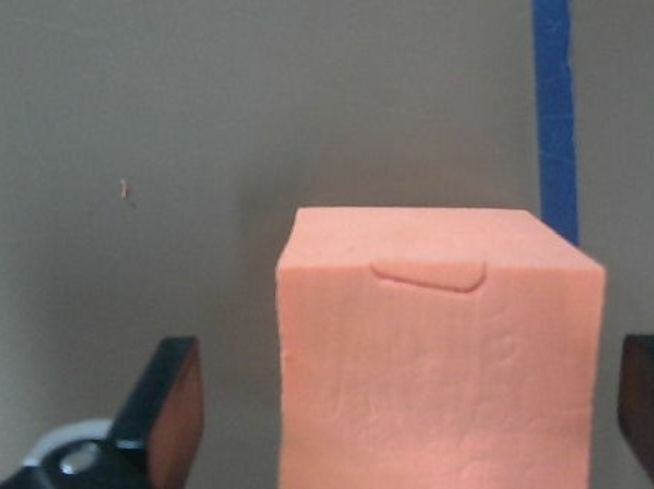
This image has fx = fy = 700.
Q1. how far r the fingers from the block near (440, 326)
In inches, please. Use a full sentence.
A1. The block near (440, 326) sits 1.2 in from the gripper's fingertips.

